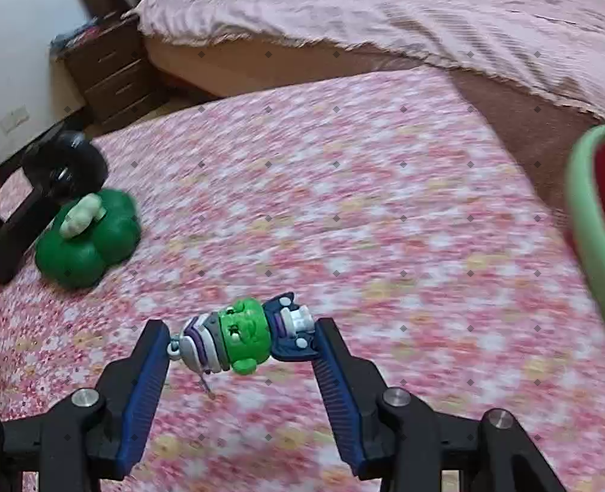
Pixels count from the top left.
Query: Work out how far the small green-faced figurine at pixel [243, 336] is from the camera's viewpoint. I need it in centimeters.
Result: 11.0 cm
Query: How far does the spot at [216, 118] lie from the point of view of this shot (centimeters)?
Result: 35.0 cm
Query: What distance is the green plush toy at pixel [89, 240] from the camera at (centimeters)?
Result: 22.9 cm
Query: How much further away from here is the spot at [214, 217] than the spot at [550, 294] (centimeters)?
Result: 8.7 cm
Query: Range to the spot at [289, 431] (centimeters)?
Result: 15.3 cm
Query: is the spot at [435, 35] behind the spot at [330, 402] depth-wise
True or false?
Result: True
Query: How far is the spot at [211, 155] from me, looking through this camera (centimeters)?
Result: 30.8 cm
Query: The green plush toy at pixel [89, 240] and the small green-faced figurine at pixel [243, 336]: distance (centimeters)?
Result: 18.0 cm
